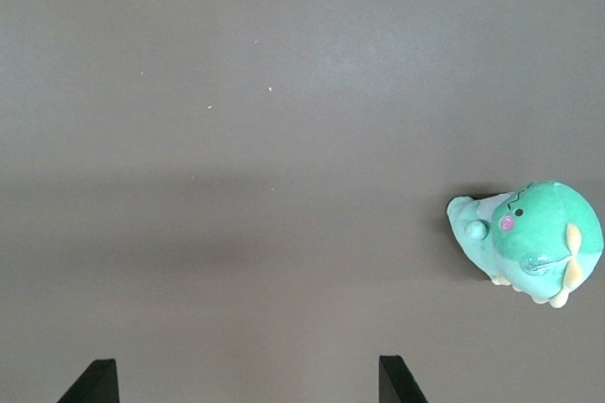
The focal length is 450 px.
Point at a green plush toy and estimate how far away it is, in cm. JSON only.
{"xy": [534, 237], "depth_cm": 44.6}
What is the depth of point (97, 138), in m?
0.601
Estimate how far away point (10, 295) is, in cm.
65.0
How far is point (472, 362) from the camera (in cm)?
65.6
